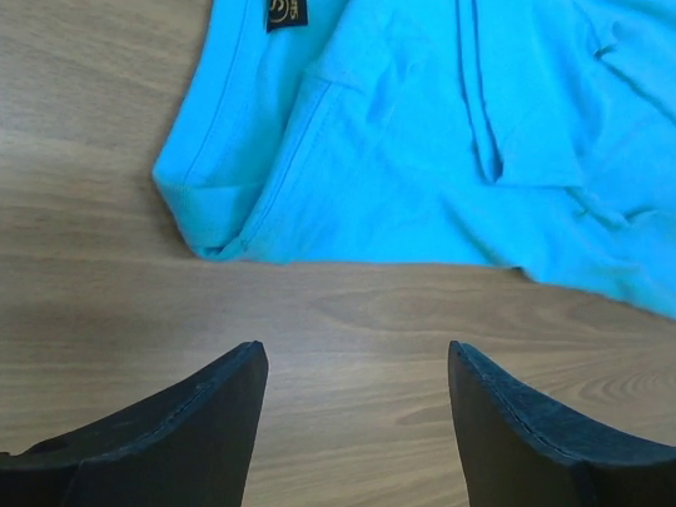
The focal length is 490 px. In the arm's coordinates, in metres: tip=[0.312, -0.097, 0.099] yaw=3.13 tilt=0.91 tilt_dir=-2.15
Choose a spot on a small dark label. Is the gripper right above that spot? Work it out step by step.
Small dark label: at (294, 13)
Spot straight below the gripper: (249, 309)
Offset right in the image ≈ 0.018 m
Offset up in the image ≈ 0.123 m
Image right, in the arm's axes = (cos(yaw), sin(yaw)) = (cos(3.13), sin(3.13)) = (-1.000, 0.012)
Image up, in the arm's axes = (-sin(yaw), cos(yaw)) = (-0.012, -1.000)
Move = offset right × image right + offset up × image up = 0.018 × (-1.000, 0.012) + 0.123 × (-0.012, -1.000) = (-0.019, -0.123) m
New position = tip + move = (0.312, -0.097) + (-0.019, -0.123) = (0.293, -0.220) m
Distance to move = √((-0.019)² + (-0.123)²) = 0.124 m
Lined up (within 0.02 m)? 0.124 ≥ 0.02, so no
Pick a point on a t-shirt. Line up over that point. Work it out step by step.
T-shirt: at (573, 138)
Spot straight below the gripper: (249, 309)
Offset right in the image ≈ 0.207 m
Offset up in the image ≈ 0.089 m
Image right, in the arm's axes = (cos(yaw), sin(yaw)) = (cos(3.13), sin(3.13)) = (-1.000, 0.012)
Image up, in the arm's axes = (-sin(yaw), cos(yaw)) = (-0.012, -1.000)
Move = offset right × image right + offset up × image up = 0.207 × (-1.000, 0.012) + 0.089 × (-0.012, -1.000) = (-0.208, -0.087) m
New position = tip + move = (0.312, -0.097) + (-0.208, -0.087) = (0.104, -0.184) m
Distance to move = √((-0.208)² + (-0.087)²) = 0.225 m
Already lined up (within 0.02 m)? 0.225 ≥ 0.02, so no
